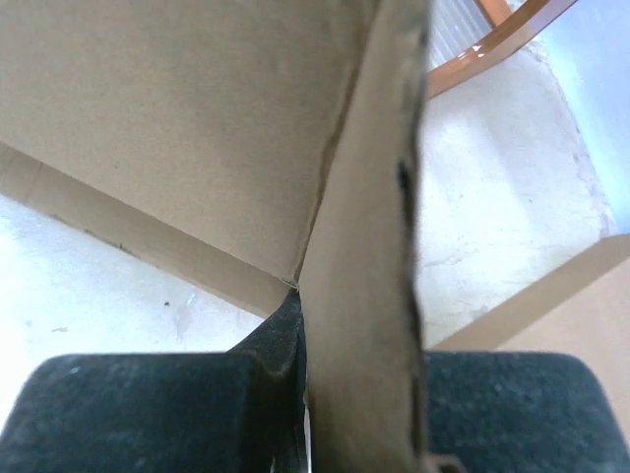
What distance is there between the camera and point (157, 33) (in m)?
0.112

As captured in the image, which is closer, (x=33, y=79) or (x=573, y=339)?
(x=33, y=79)

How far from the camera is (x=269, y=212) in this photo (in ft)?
0.395

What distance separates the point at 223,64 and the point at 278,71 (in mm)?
16

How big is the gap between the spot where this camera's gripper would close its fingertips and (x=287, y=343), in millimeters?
67

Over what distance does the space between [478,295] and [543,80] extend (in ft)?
0.714

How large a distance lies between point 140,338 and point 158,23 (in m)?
0.184

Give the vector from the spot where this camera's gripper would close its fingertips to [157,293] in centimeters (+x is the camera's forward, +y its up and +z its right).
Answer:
(9.1, -1.6, -10.2)

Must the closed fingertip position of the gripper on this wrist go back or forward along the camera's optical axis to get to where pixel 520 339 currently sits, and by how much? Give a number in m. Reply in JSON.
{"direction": "forward", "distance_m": 0.085}

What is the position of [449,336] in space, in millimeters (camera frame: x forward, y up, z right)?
(288, -71, 95)

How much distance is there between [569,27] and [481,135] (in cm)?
15.6

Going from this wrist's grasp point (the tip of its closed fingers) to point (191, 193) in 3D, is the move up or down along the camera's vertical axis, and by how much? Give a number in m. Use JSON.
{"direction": "up", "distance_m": 0.031}

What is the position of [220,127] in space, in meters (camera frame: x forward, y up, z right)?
(0.117, 0.035, -0.031)

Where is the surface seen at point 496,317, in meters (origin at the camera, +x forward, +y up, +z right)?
(0.280, -0.055, 0.127)

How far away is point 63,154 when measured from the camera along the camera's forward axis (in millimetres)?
121

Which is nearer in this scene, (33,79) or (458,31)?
(33,79)

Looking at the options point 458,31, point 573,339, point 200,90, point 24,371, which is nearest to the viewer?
point 200,90

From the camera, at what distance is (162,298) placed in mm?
241

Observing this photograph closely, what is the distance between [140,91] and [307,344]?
91 millimetres

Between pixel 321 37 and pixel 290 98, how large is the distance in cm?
1.9

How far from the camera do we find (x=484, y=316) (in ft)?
0.964

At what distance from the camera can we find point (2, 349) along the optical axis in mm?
215

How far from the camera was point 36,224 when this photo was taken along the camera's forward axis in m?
0.229

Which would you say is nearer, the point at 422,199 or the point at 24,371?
the point at 24,371

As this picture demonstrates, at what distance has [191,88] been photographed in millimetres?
115

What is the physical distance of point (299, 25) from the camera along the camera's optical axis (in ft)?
0.369

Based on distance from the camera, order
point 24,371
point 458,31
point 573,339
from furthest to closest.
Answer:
point 458,31
point 573,339
point 24,371
